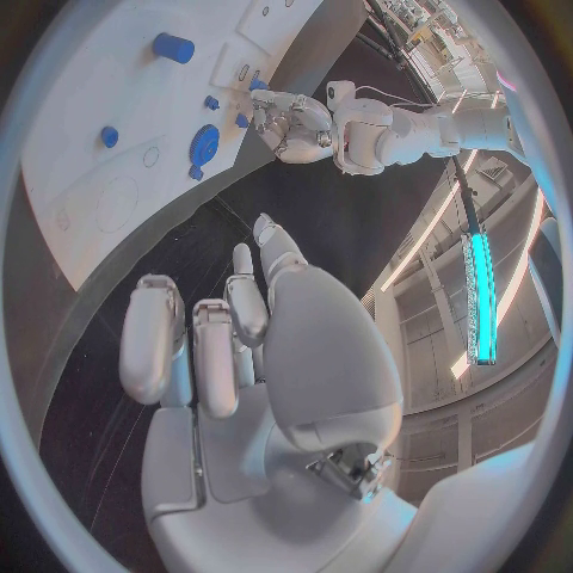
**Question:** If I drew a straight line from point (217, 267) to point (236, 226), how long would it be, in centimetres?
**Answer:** 27.7 cm

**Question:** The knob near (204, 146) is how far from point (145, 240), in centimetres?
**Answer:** 16.6 cm

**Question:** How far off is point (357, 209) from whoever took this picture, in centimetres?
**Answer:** 99.1 cm

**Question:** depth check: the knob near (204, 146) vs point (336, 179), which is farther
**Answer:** Point (336, 179)

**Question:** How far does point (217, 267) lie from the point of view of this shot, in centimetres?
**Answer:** 84.7 cm

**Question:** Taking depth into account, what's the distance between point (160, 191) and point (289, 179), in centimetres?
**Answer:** 87.9 cm

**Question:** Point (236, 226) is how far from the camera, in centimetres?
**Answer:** 98.9 cm

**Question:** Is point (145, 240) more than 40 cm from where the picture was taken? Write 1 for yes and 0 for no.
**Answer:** 0

